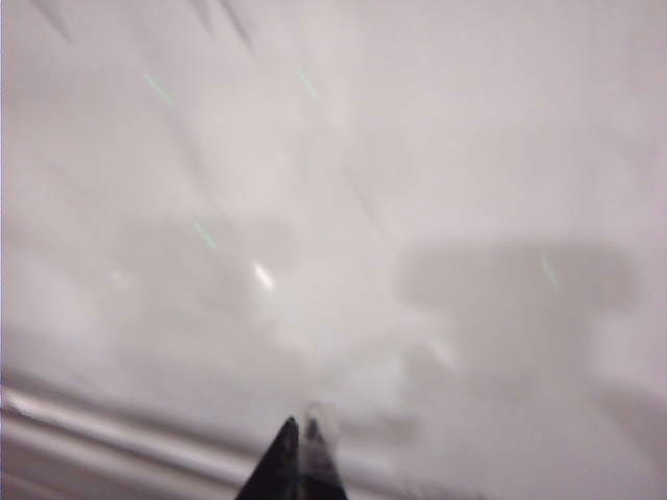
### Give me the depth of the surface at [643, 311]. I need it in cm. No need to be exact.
17 centimetres.

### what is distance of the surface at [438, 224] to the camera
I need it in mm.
185 millimetres.

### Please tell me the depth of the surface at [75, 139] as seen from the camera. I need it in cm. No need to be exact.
23 centimetres.

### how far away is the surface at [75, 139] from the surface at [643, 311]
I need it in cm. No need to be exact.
25 centimetres.

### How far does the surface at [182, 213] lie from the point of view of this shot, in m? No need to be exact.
0.23 metres.

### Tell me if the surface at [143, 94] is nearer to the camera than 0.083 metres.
Nope.

